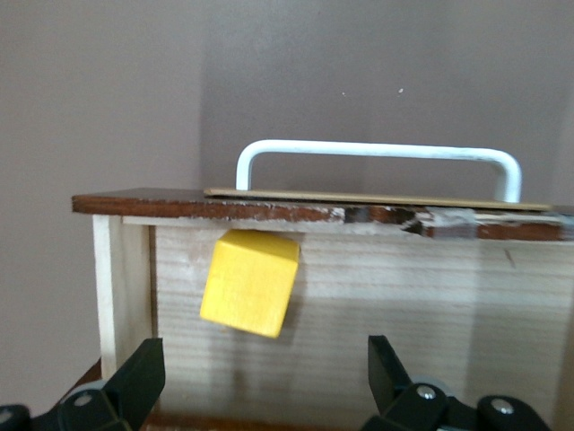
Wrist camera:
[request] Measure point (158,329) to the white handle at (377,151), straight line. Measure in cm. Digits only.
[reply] 20.2
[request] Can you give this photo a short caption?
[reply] A yellow block hangs at a tilt beneath the worn top edge of a wooden box.
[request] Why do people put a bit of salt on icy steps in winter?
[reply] Salt lowers the freezing point of water, so the ice melts and the steps become less slippery.
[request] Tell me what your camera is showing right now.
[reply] I see a pale wooden box or cabinet with a chipped dark brown top and a white handle on it, a tilted yellow block against its pale panel, my black gripper fingers at the bottom, and a plain grey wall behind.
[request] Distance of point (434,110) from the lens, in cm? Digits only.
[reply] 33.3
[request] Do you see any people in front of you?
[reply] No, there are no people in view.
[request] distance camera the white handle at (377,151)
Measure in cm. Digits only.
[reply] 19.8
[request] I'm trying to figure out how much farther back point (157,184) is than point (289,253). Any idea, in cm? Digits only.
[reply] 14.9
